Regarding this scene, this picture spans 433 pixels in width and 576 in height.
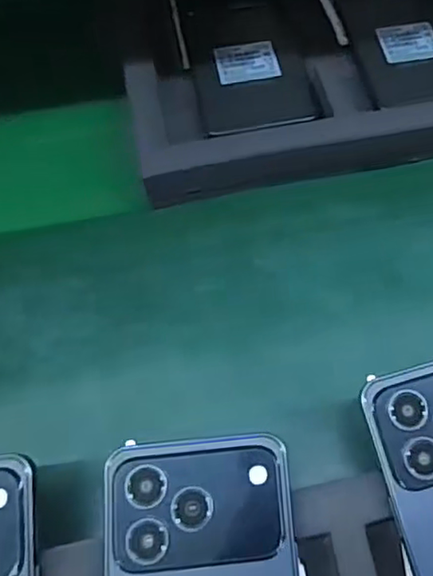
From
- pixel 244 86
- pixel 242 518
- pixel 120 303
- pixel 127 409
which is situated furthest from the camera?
pixel 244 86

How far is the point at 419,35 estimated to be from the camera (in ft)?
1.313

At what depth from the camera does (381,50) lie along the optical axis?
1.309ft

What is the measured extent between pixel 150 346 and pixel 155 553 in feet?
0.390

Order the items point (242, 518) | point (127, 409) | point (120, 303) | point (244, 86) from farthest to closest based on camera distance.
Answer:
point (244, 86), point (120, 303), point (127, 409), point (242, 518)

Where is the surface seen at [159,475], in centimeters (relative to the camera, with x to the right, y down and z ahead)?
(-2.3, 7.7, 25.8)

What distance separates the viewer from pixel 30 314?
0.359 metres

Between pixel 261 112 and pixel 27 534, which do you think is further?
pixel 261 112

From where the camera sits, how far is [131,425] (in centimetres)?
31.6

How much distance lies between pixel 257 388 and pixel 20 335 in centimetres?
13.7

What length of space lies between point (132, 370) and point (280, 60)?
0.227m

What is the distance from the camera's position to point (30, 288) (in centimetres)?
36.7

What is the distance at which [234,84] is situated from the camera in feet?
1.296

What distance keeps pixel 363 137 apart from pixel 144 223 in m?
0.146

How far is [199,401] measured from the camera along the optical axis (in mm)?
321

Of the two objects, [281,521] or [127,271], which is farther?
[127,271]

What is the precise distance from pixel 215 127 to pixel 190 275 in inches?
3.91

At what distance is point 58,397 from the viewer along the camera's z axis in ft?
1.088

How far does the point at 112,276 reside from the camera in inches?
14.32

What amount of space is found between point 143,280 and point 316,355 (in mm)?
111

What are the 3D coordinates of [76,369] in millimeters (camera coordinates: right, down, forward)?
(-75, 44, 341)

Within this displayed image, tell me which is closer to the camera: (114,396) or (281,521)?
(281,521)

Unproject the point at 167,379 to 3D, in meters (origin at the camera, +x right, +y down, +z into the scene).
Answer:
(-0.025, 0.048, 0.331)
